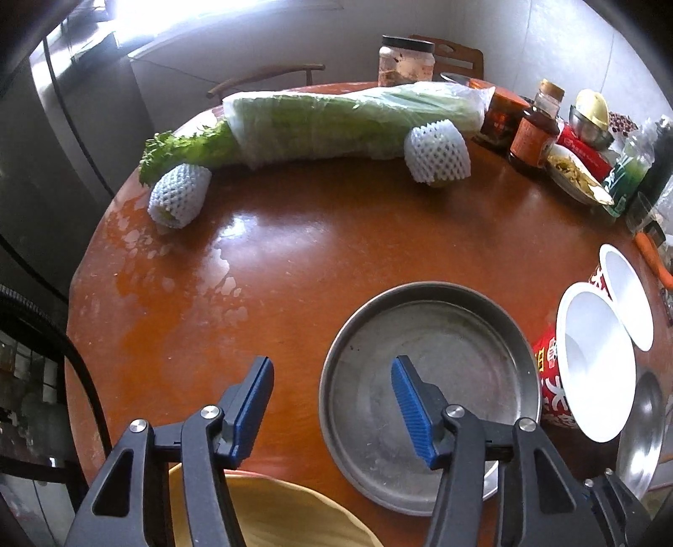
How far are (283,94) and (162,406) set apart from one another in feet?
0.887

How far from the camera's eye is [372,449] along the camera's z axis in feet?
0.412

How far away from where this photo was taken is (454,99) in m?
0.210

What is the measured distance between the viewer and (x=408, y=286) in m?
0.152

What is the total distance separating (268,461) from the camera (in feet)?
0.404

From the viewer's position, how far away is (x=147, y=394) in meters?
0.139

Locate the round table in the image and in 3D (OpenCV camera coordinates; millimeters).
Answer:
[294, 261], at (-29, -24, 189)

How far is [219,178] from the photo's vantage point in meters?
0.246

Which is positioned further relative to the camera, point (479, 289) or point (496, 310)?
point (479, 289)

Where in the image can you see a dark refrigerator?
(50, 139)

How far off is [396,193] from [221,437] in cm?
23.3

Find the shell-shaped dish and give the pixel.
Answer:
(274, 517)

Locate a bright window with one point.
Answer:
(139, 16)

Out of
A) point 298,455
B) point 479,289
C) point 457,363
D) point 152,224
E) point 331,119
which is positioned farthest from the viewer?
point 152,224

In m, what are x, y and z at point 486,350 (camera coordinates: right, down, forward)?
(0.103, 0.038, 0.150)

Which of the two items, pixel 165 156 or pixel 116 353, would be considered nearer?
pixel 116 353

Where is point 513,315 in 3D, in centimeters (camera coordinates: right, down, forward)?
(13.8, 1.6, 16.4)

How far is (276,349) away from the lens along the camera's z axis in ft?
0.515

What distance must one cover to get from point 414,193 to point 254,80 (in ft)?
3.332

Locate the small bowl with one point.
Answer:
[626,294]

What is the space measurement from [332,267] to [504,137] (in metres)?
0.333

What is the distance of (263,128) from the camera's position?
0.640 ft

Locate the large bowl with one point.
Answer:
(597, 370)
